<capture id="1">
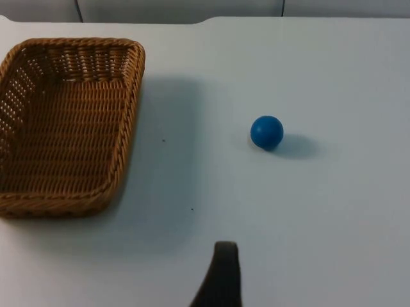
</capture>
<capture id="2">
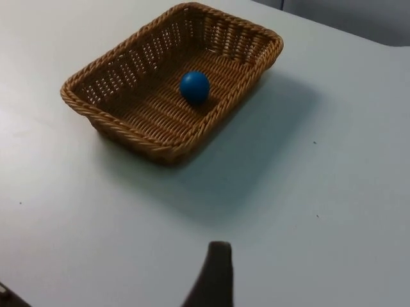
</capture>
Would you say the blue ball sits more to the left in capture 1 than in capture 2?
no
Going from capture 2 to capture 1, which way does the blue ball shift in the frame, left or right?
right
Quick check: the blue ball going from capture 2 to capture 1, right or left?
right
